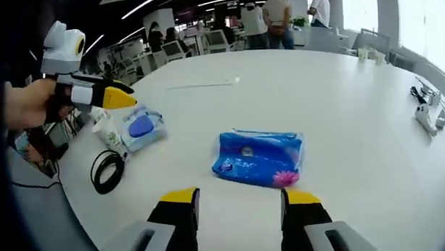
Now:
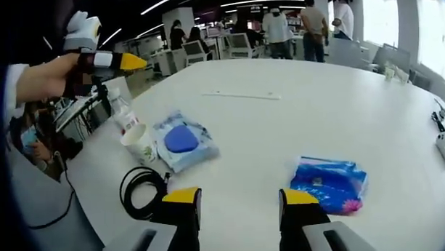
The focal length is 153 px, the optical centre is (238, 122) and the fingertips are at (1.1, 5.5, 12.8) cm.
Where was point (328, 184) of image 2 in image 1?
[260, 154]
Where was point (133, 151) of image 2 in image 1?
[101, 137]
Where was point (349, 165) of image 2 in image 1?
[290, 136]
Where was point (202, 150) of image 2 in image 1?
[153, 132]
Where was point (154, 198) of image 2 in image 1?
[113, 173]
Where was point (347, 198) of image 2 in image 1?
[282, 170]
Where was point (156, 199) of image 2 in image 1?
[114, 174]
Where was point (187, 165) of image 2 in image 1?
[141, 145]
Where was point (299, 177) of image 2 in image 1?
[227, 148]
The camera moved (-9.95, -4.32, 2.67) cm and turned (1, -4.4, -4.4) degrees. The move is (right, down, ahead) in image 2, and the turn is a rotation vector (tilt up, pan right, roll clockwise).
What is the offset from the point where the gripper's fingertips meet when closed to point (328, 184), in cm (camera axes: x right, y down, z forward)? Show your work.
In image 1: (260, 154)
Lens distortion: too large to triangulate
Estimated depth ~ 20.5 cm
Right of the camera ~ 14.8 cm
Down from the camera ~ 10.2 cm
Offset = (right, down, depth) - fingertips = (14.8, 10.2, 20.5) - (1.1, 5.5, 12.8) = (13.7, 4.7, 7.7) cm
Between the fingers? no
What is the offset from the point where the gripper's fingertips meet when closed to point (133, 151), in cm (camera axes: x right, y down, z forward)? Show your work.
In image 1: (101, 137)
Lens distortion: too large to triangulate
Estimated depth ~ 25.5 cm
Right of the camera ~ -21.2 cm
Down from the camera ~ 6.0 cm
Offset = (right, down, depth) - fingertips = (-21.2, 6.0, 25.5) - (1.1, 5.5, 12.8) = (-22.3, 0.5, 12.7) cm
Between the fingers? no
